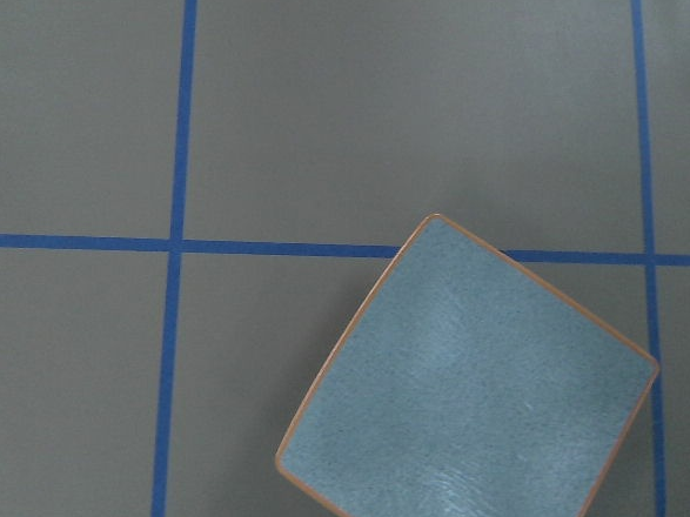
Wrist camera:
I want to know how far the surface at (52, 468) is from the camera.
approx. 40 cm
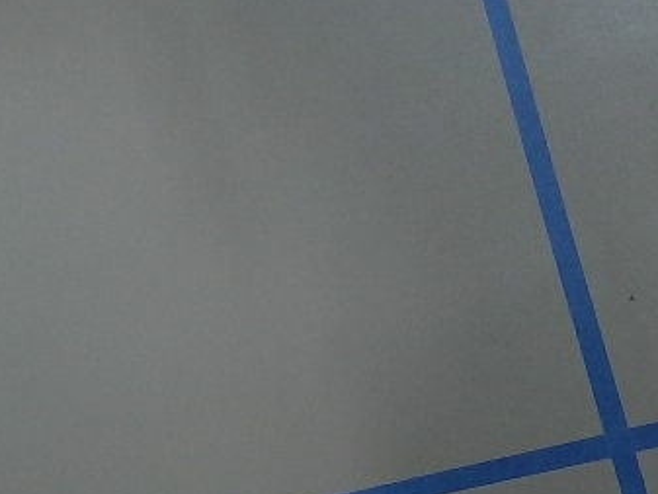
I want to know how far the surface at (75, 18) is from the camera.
approx. 49 cm
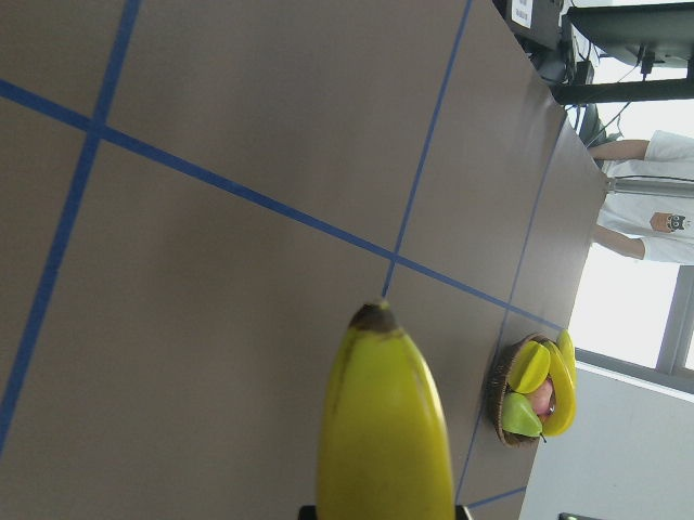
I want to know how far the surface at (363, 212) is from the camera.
approx. 60 cm
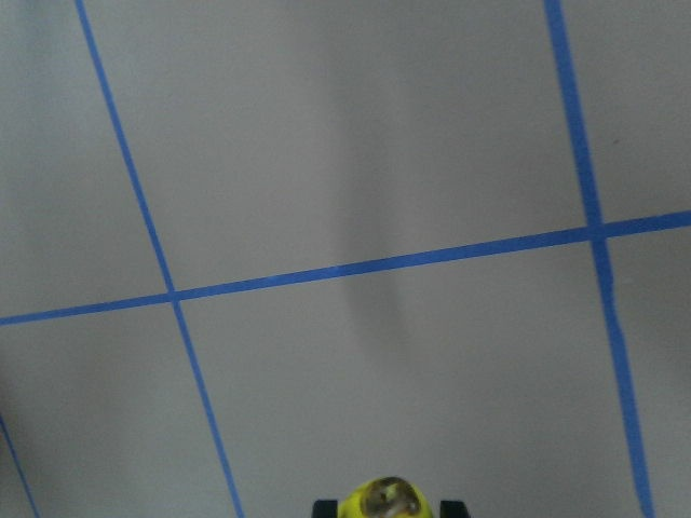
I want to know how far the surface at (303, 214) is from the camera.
approx. 43 cm
